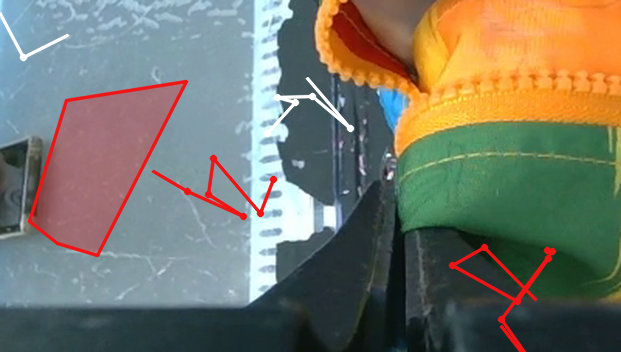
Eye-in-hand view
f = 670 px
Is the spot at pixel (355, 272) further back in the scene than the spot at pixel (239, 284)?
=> Nope.
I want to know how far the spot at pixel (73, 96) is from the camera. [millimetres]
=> ~563 mm.
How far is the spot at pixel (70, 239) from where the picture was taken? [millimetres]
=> ~536 mm.
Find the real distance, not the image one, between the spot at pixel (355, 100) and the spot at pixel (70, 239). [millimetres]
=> ~273 mm.
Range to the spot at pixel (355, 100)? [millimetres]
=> ~375 mm.
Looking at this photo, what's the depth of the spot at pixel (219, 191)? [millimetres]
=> ~436 mm.
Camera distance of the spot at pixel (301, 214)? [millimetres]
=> ~389 mm.
